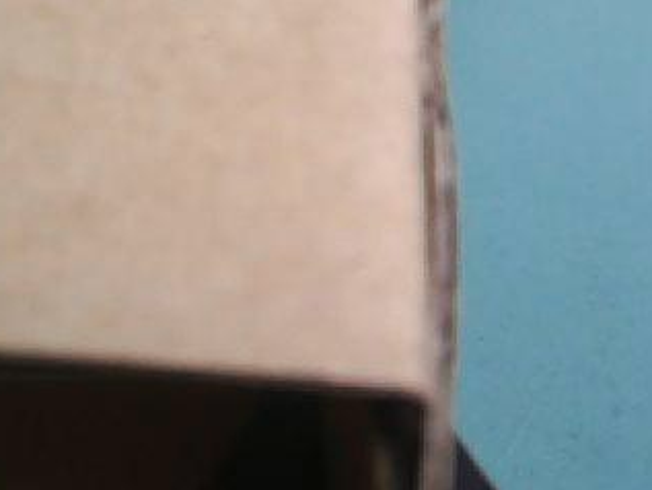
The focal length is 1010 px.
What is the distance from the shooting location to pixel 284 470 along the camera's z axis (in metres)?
0.096

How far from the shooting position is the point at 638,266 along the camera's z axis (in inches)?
10.74

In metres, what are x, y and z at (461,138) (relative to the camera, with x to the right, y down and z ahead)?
(0.039, -0.030, 0.289)

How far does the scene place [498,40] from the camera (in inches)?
12.24

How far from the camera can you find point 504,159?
0.287 metres

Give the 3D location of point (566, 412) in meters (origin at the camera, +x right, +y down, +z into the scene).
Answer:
(0.058, 0.040, 0.248)

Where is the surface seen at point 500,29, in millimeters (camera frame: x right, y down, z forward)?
(55, -67, 313)

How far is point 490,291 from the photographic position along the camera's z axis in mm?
263

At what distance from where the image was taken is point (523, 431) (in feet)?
0.802

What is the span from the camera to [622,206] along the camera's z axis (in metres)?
0.283

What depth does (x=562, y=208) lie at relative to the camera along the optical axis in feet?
0.919

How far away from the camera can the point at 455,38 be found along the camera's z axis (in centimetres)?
30.9
